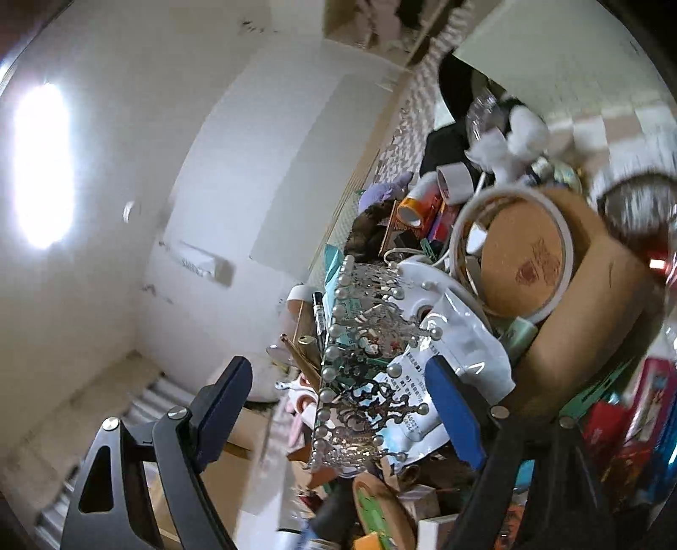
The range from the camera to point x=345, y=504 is 18 cm.
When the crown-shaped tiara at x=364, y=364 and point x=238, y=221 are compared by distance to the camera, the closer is the crown-shaped tiara at x=364, y=364.
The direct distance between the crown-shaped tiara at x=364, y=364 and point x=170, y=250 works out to 136 cm.
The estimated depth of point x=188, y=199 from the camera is 112 cm.
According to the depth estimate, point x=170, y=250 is 114 cm from the camera.
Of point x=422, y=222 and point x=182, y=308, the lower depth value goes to point x=422, y=222.
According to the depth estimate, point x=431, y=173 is 32 cm from the camera.
